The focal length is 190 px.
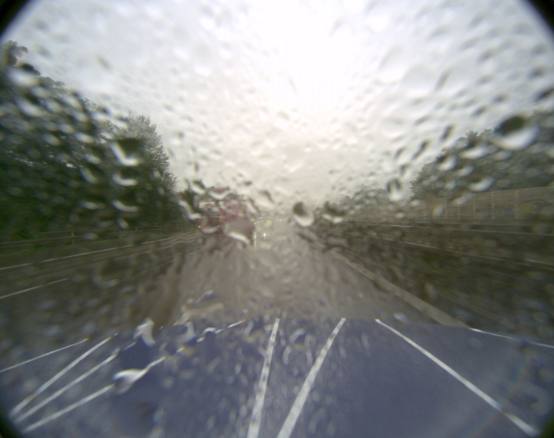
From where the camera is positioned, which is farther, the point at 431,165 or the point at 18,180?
the point at 431,165

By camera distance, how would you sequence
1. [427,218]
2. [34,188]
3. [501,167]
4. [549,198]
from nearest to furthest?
[34,188], [549,198], [501,167], [427,218]

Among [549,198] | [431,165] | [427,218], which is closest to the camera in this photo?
[549,198]

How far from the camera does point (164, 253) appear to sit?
33.5 feet

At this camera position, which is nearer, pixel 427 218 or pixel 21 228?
pixel 21 228

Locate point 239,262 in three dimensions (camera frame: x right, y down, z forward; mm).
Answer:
(-1474, 1581, 7423)

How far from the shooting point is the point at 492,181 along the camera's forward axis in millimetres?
23256

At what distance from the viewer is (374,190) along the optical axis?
7219 centimetres

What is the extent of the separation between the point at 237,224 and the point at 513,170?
3595 cm

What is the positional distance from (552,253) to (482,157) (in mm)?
38526

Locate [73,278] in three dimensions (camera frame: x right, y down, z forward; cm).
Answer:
(-631, 175, 601)

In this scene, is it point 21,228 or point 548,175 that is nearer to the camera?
point 21,228

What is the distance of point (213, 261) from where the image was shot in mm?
7878

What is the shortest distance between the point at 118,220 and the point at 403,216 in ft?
157

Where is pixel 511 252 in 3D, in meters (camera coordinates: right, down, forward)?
(3.43, 0.46, 2.86)

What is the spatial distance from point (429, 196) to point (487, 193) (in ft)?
92.5

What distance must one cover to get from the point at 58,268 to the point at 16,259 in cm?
519

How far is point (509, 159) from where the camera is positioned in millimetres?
22303

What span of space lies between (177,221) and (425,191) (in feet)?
179

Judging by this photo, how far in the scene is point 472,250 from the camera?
3.46 m

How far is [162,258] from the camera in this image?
345 inches

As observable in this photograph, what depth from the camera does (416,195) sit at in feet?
161

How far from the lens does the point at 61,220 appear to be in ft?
62.5
